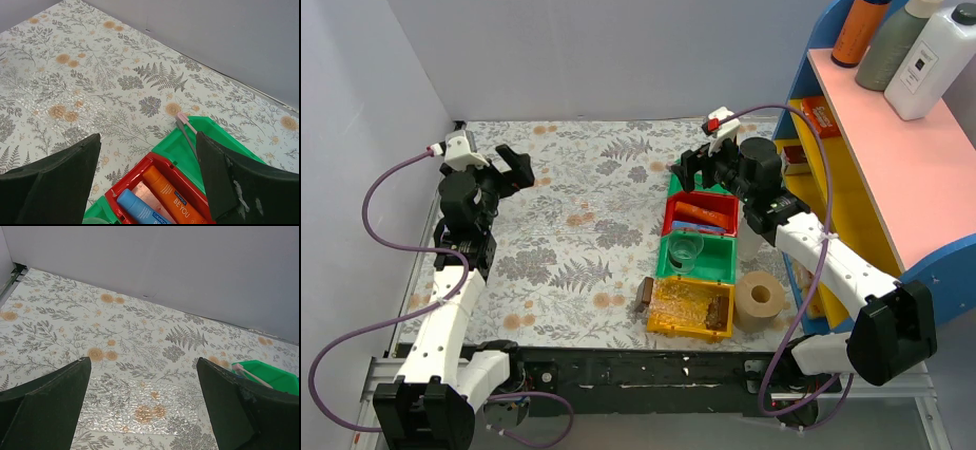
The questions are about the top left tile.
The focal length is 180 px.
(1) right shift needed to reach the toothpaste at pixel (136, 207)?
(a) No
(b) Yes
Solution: (a) No
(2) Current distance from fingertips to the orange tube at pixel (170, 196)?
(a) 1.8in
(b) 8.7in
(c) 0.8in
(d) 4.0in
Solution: (b) 8.7in
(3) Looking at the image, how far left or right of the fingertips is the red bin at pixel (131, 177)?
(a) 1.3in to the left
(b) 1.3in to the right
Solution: (a) 1.3in to the left
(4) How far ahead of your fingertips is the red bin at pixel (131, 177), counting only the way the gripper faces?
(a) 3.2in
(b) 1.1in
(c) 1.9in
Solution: (c) 1.9in
